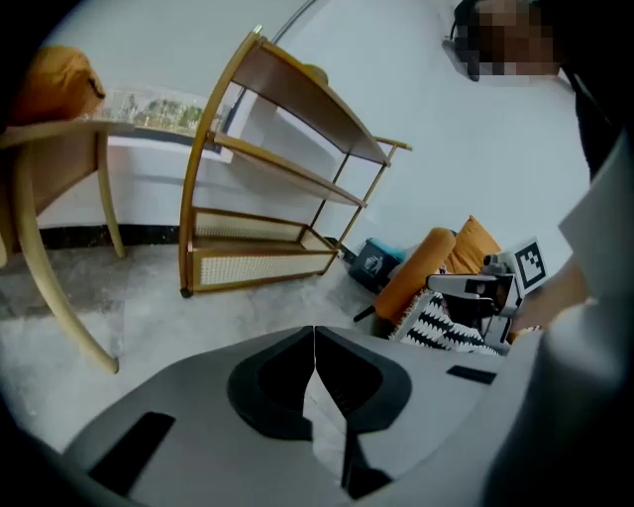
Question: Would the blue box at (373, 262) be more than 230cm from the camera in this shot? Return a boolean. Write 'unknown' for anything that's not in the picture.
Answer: False

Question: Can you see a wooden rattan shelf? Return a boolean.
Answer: True

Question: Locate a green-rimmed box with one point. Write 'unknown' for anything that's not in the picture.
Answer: unknown

